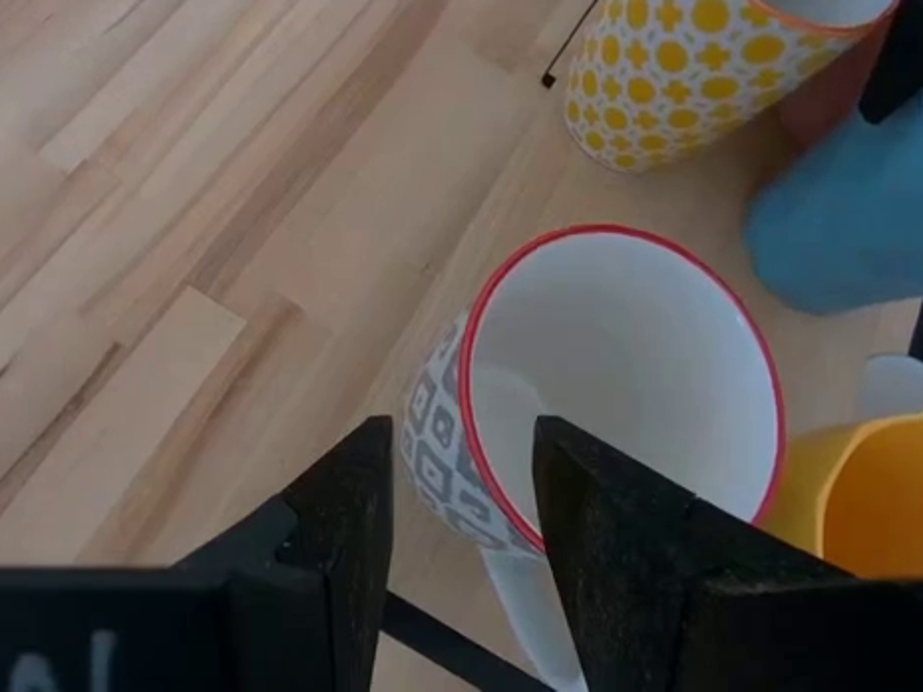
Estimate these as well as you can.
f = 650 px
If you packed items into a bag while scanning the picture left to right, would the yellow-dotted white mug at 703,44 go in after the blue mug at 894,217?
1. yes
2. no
2
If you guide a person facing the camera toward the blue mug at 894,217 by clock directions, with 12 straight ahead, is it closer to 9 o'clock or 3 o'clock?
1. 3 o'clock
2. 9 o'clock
2
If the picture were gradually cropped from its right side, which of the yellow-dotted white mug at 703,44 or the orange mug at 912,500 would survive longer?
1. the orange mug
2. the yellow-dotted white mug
2
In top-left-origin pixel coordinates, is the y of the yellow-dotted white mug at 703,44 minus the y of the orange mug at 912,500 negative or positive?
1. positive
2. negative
2
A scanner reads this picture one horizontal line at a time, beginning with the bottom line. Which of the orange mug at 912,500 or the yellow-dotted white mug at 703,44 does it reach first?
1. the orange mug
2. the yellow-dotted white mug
1
